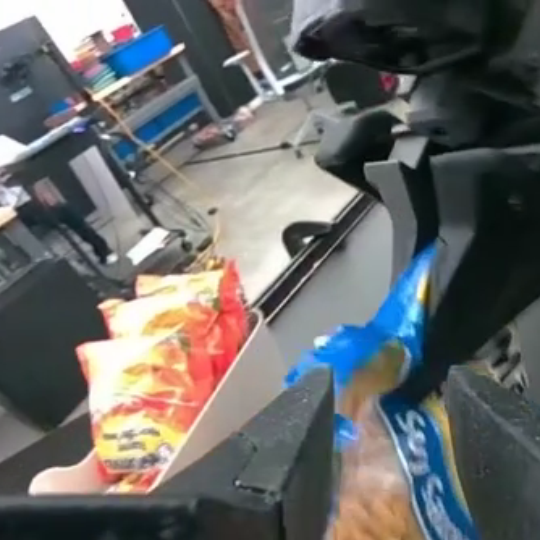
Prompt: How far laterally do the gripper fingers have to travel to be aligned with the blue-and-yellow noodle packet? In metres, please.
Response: 0.004 metres right.

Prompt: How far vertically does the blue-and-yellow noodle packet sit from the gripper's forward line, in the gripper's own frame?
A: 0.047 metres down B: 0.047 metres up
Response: A

